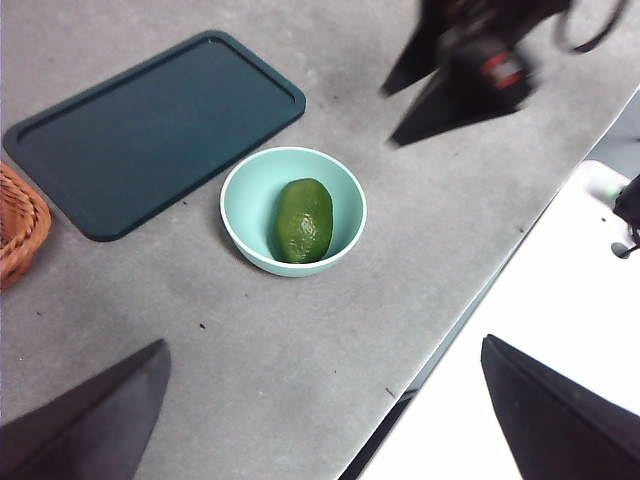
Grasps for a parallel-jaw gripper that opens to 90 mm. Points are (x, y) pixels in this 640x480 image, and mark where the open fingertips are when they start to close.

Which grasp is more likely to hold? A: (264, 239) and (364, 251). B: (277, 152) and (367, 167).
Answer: A

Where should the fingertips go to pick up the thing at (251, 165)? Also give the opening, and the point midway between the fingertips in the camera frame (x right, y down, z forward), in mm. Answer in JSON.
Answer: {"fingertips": [[267, 220], [365, 233]], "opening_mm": 90, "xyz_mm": [-10, -12, 412]}

